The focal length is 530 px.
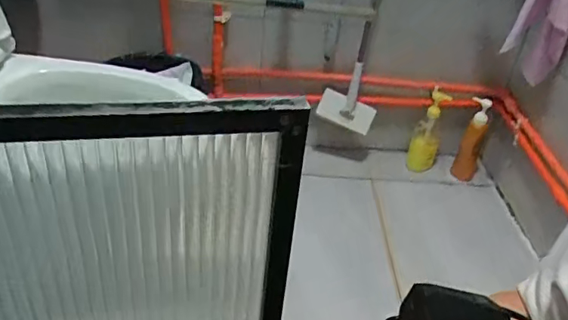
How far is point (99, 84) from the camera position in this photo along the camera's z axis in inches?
43.85

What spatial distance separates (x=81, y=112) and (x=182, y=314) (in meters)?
0.301

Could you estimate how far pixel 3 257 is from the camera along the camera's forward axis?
16.76 inches

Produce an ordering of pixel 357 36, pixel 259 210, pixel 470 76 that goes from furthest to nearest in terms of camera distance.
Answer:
1. pixel 470 76
2. pixel 357 36
3. pixel 259 210

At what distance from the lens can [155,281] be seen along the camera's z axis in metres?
0.528

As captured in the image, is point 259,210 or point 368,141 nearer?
point 259,210

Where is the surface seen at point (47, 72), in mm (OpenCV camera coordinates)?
(-473, -176, 1056)

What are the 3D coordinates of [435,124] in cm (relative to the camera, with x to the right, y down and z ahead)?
(45.5, -10.6, 158.3)

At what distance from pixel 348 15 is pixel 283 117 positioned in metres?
1.095

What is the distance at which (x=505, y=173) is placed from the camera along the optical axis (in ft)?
4.672

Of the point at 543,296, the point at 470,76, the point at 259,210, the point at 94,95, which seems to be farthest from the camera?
the point at 470,76

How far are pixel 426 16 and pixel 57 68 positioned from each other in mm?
971

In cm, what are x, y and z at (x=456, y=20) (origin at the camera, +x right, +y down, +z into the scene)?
(49.4, -40.1, 150.7)

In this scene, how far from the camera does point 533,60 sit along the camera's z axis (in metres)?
1.267

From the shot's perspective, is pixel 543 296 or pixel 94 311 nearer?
pixel 543 296

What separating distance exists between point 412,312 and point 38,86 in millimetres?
953

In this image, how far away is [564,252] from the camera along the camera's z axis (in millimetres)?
372

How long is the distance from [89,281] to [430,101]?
1.320 metres

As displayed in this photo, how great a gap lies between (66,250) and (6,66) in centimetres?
70.0

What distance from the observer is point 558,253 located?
1.245 ft

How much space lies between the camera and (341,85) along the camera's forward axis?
1.522 meters

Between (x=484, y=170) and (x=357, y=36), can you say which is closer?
(x=357, y=36)

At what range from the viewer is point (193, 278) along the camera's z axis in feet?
1.819
